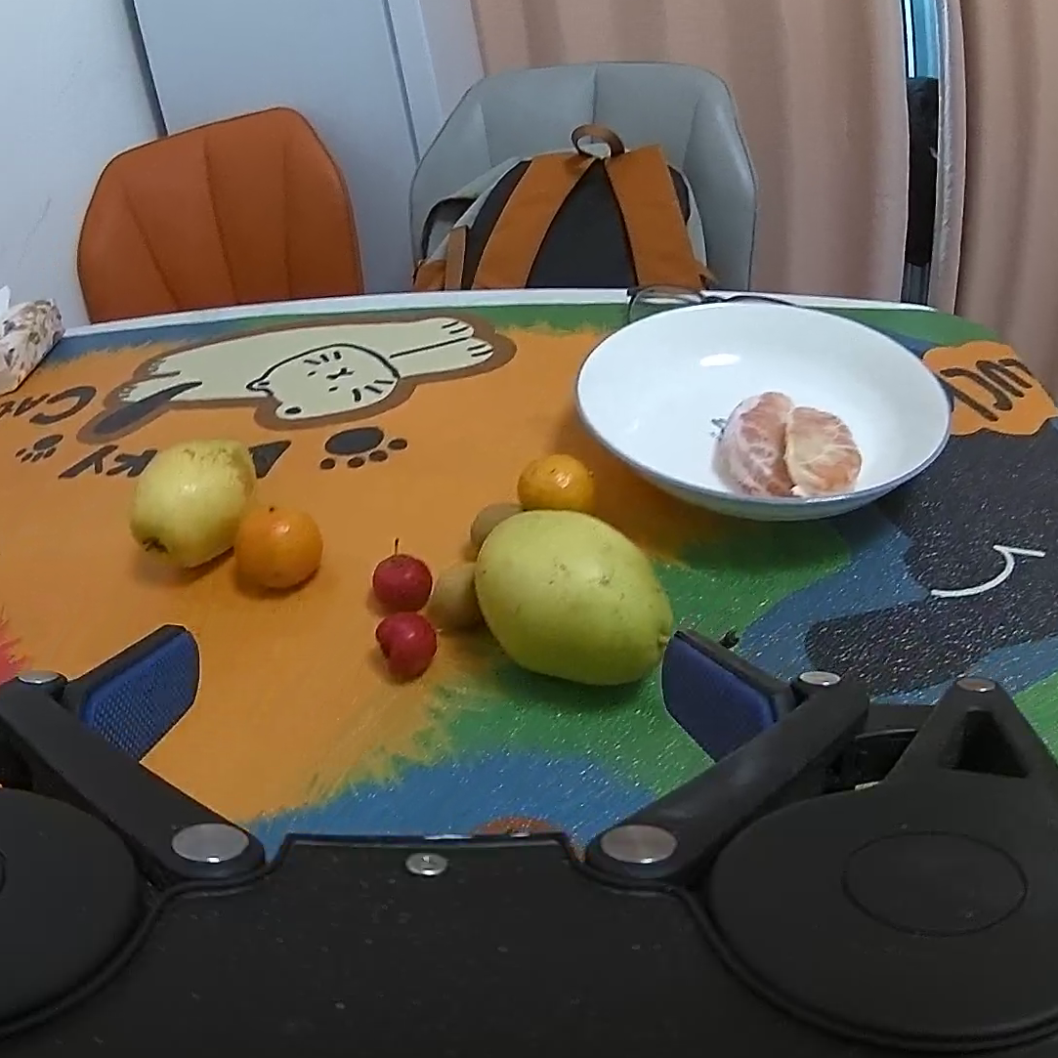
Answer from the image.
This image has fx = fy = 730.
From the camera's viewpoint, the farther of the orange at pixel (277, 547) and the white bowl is the white bowl.
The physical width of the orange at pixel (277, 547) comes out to 4cm.
